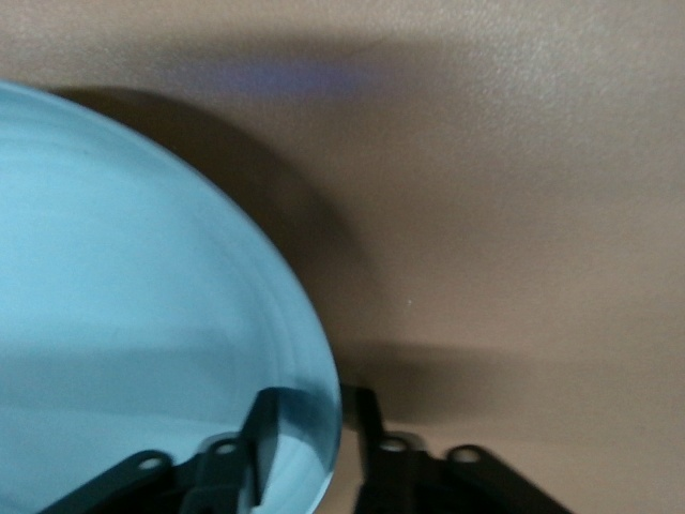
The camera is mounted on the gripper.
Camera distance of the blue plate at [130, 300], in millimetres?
135 mm, roughly.
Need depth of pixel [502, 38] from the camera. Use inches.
Maybe 4.0 in.
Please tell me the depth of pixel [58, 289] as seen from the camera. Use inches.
About 5.3 in from the camera.
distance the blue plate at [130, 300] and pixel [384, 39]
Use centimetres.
Just about 11.1 cm.
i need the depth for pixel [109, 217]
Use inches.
I'd say 4.9 in.
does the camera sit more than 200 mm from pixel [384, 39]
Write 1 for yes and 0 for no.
0
